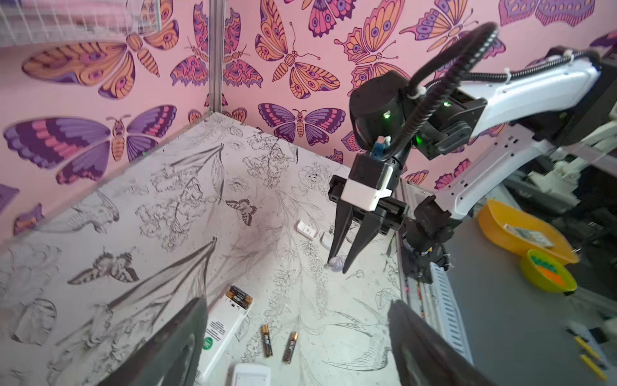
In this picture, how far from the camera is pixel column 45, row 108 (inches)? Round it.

15 in.

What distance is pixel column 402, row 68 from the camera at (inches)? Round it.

25 in.

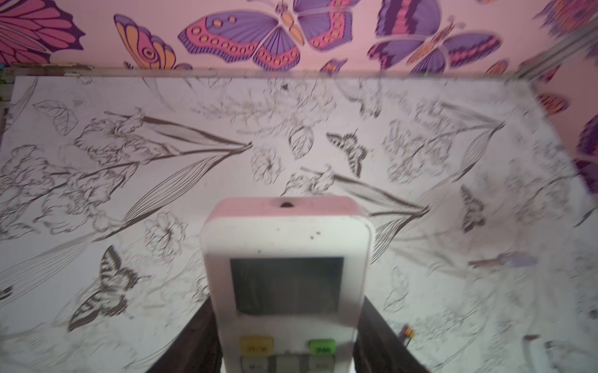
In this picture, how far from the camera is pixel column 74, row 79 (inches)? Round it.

13 in.

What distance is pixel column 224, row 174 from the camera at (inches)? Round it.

13 in.

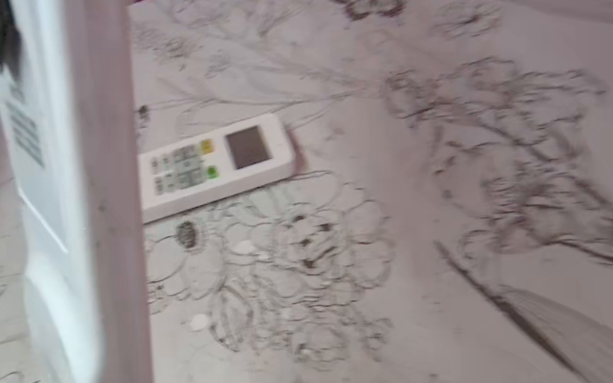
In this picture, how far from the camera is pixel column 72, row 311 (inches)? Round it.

4 in.

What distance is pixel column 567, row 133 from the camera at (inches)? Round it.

15 in.

